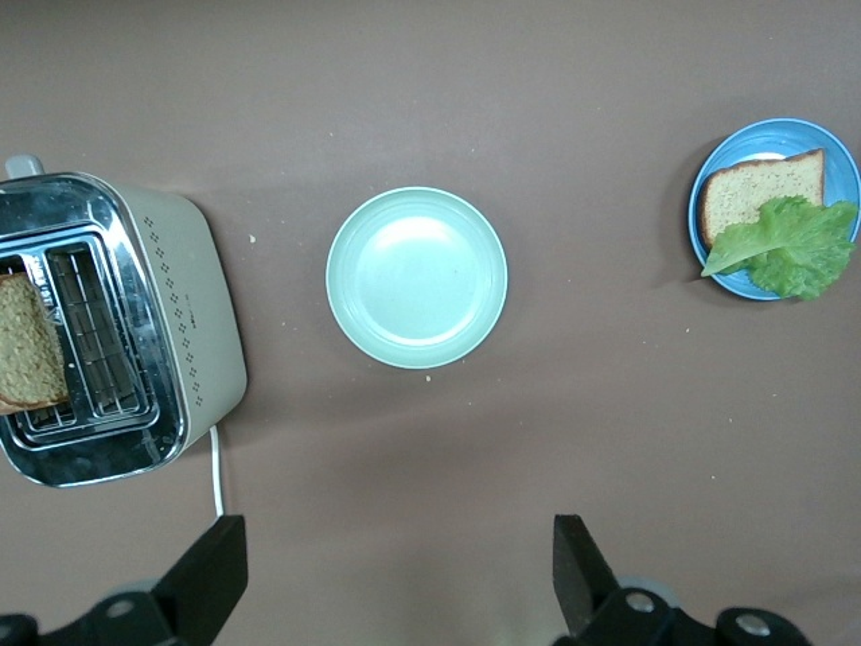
<question>If the gripper moved sideways into the toaster at pixel (121, 259), which side of the gripper, right or left, would trail behind the contact, as the camera sees it?</question>
<answer>right</answer>
<question>If the gripper moved sideways into the toaster at pixel (121, 259), which side of the gripper, right or left, would trail behind the contact, as the camera sees it?</question>
<answer>right</answer>
